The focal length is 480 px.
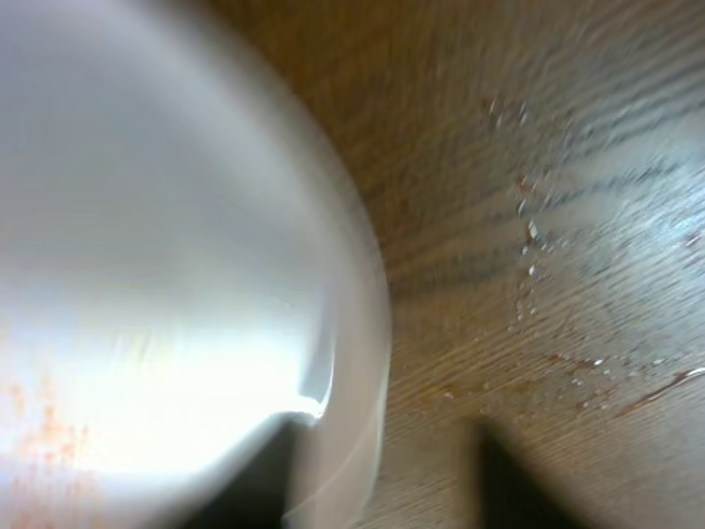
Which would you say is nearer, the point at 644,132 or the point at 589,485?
the point at 644,132

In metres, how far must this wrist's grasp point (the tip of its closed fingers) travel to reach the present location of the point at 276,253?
0.063

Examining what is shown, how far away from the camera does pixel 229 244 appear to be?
13.7 cm

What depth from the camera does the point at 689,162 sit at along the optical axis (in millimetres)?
120

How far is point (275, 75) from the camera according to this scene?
0.114 m

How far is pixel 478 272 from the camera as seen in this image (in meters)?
0.137

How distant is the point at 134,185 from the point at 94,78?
0.027 meters

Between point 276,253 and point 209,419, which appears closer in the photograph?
point 276,253

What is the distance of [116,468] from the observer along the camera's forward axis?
17.9 cm

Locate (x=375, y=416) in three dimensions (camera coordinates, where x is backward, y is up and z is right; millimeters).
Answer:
(-166, -53, 8)

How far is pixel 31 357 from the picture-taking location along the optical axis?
15.6 cm

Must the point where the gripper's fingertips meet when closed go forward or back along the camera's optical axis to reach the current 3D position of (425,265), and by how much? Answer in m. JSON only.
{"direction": "forward", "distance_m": 0.042}

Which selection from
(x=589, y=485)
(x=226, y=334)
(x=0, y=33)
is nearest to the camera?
(x=0, y=33)

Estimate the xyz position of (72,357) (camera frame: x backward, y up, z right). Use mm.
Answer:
(-156, -30, -88)

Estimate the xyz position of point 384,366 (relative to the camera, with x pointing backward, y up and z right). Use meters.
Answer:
(-0.155, -0.033, 0.011)

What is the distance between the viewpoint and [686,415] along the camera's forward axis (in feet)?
0.534

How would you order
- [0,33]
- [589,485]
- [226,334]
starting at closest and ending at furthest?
1. [0,33]
2. [226,334]
3. [589,485]

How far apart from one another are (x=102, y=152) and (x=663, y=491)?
23.1cm

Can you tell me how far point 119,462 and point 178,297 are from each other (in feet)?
0.252

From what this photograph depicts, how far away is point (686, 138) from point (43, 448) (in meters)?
0.226

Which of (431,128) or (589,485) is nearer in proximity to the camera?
(431,128)

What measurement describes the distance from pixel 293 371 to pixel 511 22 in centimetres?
11.8

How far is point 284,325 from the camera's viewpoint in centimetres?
14.9

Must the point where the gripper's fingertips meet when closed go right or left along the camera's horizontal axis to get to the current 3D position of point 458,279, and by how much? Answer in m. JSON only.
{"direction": "right", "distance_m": 0.026}

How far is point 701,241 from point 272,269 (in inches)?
4.90

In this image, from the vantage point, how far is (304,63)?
0.113m

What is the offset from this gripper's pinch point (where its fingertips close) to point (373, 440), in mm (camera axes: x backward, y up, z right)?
(-76, -29, 2)
